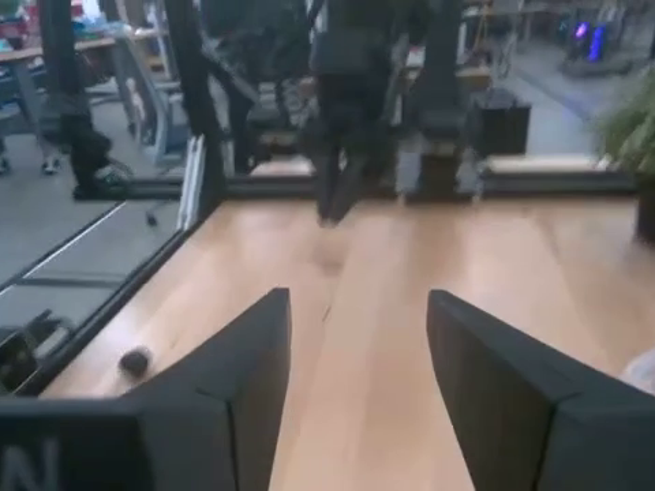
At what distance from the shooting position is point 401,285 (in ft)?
1.580

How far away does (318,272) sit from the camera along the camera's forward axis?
0.522 metres

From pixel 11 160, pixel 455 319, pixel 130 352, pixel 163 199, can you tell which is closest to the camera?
pixel 455 319

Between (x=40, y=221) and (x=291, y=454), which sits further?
(x=40, y=221)

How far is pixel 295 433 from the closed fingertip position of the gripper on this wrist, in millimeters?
247

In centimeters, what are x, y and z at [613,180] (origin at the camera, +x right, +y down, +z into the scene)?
(41.6, -9.4, 64.2)

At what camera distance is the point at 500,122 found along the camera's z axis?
2473 mm

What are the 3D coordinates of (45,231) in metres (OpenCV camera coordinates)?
(-2.063, -0.105, 3.150)

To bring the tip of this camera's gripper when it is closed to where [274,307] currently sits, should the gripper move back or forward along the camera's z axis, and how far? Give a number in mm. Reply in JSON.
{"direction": "back", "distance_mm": 20}

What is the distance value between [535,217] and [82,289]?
236.4 cm

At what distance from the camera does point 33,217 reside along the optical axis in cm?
342.0

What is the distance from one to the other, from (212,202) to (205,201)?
13 mm

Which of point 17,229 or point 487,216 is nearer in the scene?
point 487,216

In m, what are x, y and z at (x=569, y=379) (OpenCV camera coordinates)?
(0.035, 0.020, 0.064)

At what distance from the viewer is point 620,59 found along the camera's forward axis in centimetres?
410.2

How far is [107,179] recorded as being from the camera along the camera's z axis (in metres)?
0.815

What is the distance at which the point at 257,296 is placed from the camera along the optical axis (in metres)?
0.487

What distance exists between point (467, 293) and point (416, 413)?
0.554 ft

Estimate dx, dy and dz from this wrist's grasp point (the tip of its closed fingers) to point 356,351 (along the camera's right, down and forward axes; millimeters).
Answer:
(18, 77, 286)

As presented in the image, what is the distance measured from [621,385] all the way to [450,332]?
0.032 metres

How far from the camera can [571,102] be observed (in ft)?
11.625

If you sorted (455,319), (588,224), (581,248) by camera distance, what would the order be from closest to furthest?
(455,319), (581,248), (588,224)

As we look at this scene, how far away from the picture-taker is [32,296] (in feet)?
7.577

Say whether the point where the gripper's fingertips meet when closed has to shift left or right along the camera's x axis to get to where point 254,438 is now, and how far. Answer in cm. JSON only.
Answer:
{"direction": "left", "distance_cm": 2.0}

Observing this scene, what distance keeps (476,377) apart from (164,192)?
2.578ft

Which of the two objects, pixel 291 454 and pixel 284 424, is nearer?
pixel 291 454

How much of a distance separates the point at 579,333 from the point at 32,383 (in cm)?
48.3
